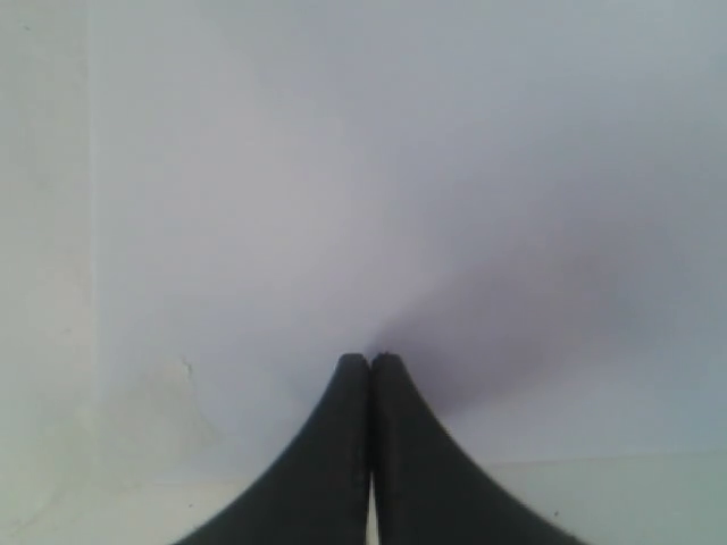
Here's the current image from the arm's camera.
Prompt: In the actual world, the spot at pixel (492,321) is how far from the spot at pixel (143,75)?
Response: roughly 9.5 cm

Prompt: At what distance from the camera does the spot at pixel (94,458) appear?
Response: roughly 12.1 cm

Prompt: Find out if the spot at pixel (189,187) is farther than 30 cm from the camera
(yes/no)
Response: no

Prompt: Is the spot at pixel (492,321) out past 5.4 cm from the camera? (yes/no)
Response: yes

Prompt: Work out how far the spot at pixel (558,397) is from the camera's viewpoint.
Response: roughly 13.2 cm

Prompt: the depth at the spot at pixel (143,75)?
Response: roughly 12.2 cm

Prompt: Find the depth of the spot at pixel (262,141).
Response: roughly 12.5 cm

